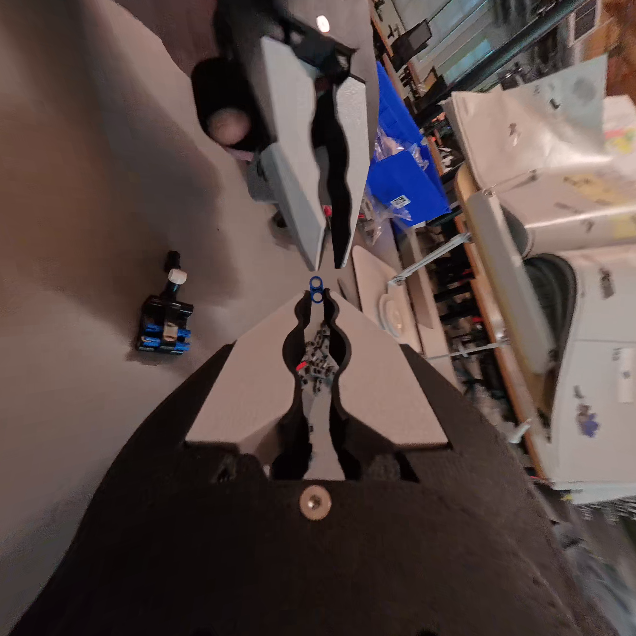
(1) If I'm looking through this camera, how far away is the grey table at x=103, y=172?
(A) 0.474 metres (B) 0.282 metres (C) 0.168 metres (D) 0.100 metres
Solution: C
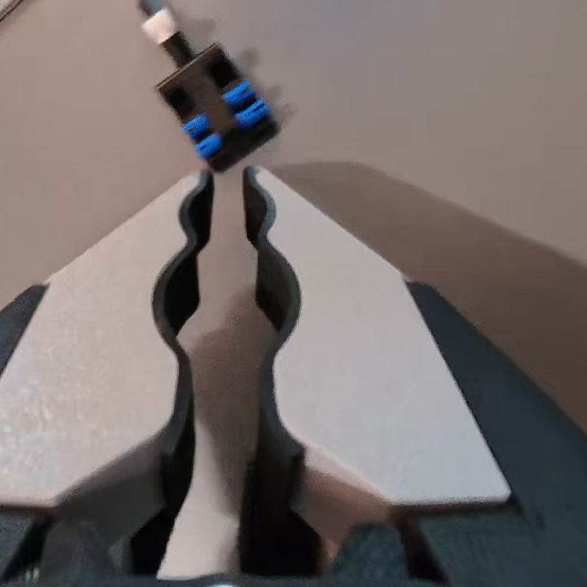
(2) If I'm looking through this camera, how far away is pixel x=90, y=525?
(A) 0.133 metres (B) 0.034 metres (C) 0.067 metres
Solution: C
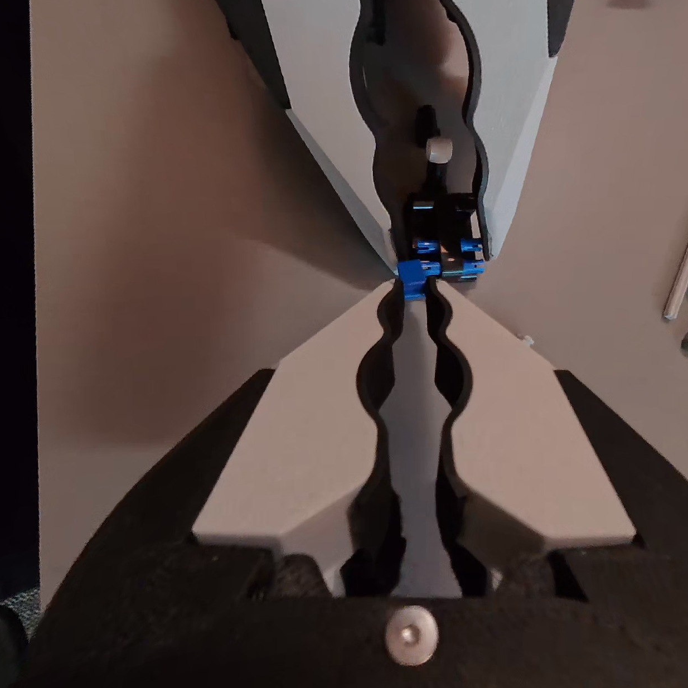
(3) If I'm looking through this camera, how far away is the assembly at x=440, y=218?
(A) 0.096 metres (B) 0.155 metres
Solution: B
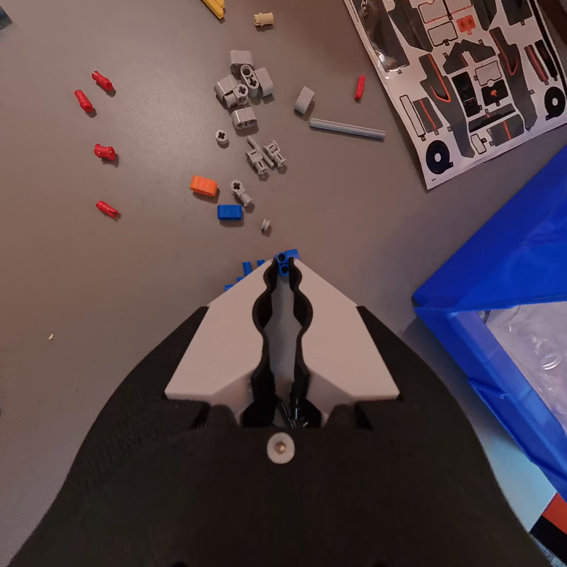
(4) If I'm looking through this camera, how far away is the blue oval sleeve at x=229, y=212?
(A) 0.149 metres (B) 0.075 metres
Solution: A
